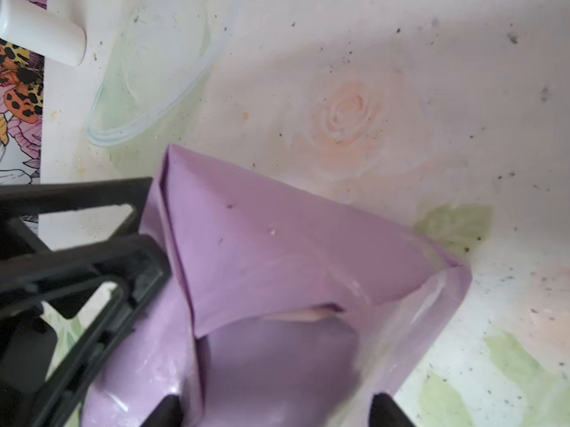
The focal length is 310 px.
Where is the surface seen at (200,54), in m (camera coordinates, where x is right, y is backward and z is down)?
(-0.078, -0.295, -0.136)

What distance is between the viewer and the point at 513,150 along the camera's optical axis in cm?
15.7

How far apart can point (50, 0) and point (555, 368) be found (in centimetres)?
73.1

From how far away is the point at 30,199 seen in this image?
0.126 m

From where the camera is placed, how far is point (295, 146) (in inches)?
9.01

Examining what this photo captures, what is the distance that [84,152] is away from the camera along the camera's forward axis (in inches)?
16.51

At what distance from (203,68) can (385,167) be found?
19.4 centimetres

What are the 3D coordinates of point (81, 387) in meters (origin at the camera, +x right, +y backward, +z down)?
(-0.062, -0.090, 0.050)

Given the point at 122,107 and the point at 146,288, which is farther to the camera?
the point at 122,107

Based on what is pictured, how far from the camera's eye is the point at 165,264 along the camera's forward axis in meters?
0.092

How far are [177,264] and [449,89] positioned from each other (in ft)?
0.543

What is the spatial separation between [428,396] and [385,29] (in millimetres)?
201

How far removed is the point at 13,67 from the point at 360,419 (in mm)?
712

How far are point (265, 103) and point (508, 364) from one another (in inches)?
8.48

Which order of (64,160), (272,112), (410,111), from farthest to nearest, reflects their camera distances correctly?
(64,160) > (272,112) > (410,111)

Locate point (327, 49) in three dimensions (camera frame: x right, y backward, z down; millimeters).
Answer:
(29, -219, -103)

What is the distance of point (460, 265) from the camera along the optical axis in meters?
0.162

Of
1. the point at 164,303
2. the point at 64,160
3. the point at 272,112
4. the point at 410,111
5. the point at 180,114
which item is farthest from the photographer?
the point at 64,160

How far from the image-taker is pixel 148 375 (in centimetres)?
9.0

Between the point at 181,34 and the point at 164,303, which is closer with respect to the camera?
the point at 164,303

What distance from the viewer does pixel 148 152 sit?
13.16 inches

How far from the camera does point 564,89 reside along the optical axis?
0.148 m
